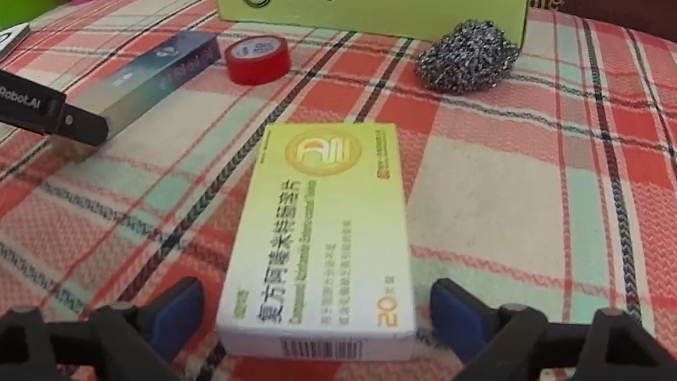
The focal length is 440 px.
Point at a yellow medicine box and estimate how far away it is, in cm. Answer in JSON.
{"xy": [323, 237], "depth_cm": 16.6}
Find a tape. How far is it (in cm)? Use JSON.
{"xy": [256, 60], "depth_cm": 29.4}
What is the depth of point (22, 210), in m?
0.218
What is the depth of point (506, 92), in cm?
27.9
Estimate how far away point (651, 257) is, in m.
0.165
